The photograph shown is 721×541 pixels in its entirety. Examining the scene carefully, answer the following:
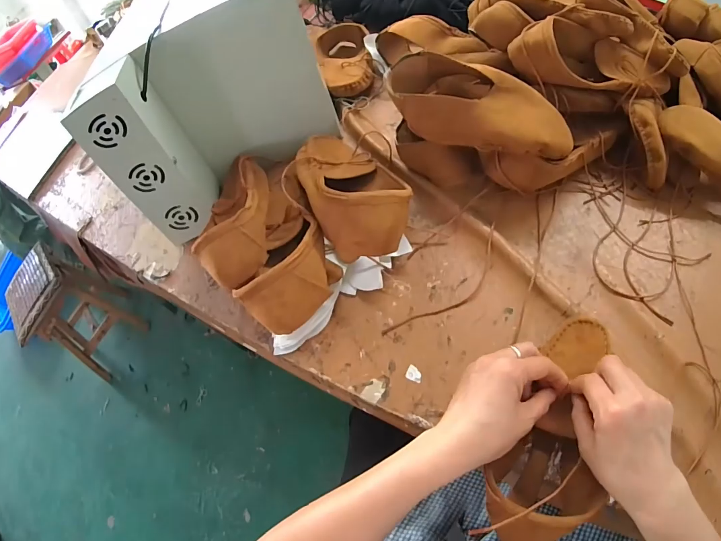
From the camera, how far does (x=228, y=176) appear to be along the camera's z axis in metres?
0.597

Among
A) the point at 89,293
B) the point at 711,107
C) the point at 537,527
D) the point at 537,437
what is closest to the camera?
the point at 537,527

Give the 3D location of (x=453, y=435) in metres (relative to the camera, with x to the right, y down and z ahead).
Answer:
(0.071, 0.126, 0.294)

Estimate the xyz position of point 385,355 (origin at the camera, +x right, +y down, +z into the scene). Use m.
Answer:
(0.026, 0.091, 0.439)

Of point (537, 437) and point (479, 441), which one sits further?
point (537, 437)

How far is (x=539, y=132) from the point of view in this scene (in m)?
0.408

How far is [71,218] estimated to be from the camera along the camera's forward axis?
72.8cm

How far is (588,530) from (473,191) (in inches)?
17.86

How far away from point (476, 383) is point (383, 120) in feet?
1.474

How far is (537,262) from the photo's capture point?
1.457 ft

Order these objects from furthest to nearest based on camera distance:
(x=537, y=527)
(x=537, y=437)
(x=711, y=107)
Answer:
(x=711, y=107)
(x=537, y=437)
(x=537, y=527)

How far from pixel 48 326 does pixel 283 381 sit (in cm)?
81.2

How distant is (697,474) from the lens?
0.274 m

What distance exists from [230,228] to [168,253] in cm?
22.3

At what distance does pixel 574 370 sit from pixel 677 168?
13.46 inches

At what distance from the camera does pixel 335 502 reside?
303 millimetres

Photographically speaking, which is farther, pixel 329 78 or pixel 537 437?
pixel 329 78

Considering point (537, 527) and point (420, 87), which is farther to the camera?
point (420, 87)

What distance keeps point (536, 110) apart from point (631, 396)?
0.317 metres

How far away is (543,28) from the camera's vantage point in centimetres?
40.1

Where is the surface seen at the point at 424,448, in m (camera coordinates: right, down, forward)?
(0.049, 0.139, 0.301)

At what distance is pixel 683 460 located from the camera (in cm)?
28.8

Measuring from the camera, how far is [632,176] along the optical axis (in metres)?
0.461
